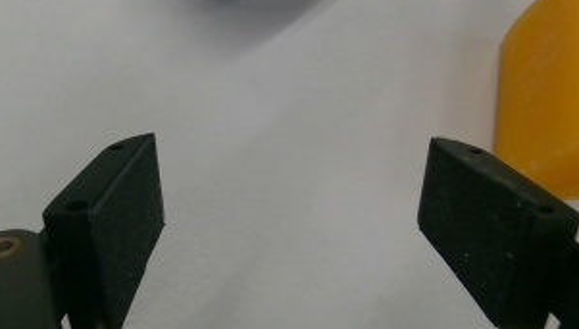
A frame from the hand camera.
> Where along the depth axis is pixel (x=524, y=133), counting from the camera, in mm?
199 mm.
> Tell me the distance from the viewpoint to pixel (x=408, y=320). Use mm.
185 mm.
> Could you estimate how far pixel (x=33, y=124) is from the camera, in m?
0.200 m.
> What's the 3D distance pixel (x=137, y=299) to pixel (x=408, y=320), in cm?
11.8 cm.
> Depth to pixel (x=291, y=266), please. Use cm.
18.8 cm.
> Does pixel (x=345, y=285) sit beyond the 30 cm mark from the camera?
No.
